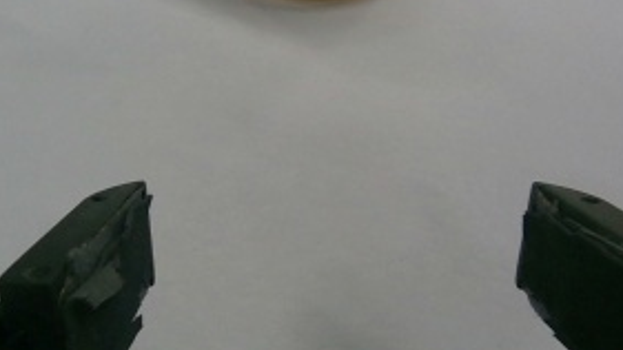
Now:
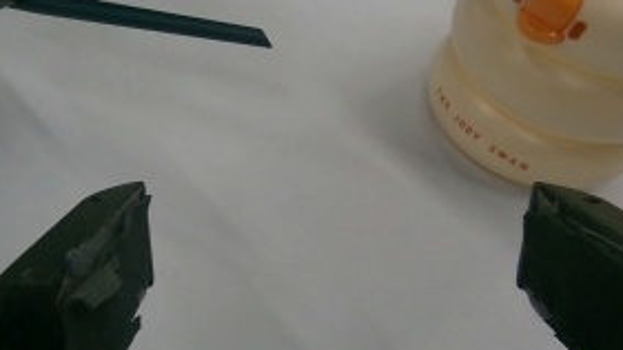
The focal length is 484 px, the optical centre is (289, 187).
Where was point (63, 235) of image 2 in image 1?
on the gripper
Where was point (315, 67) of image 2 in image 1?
out of view
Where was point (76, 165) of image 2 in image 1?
out of view
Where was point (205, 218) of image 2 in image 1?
[10, 90]
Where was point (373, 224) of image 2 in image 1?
[179, 59]
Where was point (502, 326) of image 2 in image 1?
[309, 105]
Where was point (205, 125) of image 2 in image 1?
[1, 20]
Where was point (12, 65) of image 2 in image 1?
out of view
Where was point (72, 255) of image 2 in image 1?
on the gripper
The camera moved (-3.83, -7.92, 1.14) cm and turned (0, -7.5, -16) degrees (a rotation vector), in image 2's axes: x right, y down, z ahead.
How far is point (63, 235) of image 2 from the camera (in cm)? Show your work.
Same point in image 1: it moves with the camera, so can't triangulate
Depth: about 7.5 cm
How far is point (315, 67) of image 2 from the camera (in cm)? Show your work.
Same point in image 1: out of view, so can't triangulate
Depth: about 25.4 cm
